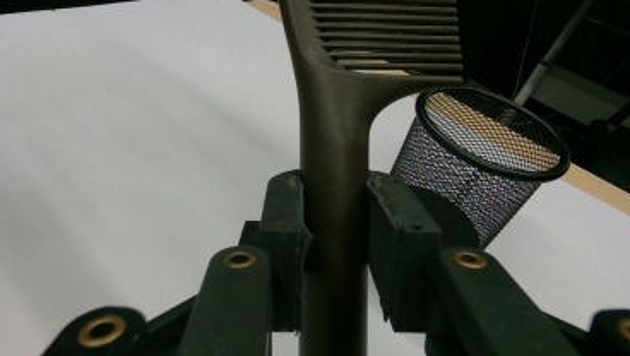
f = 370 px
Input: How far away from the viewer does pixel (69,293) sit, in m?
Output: 0.191 m.
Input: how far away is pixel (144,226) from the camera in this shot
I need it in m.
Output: 0.231 m.
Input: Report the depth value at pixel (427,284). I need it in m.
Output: 0.067 m.
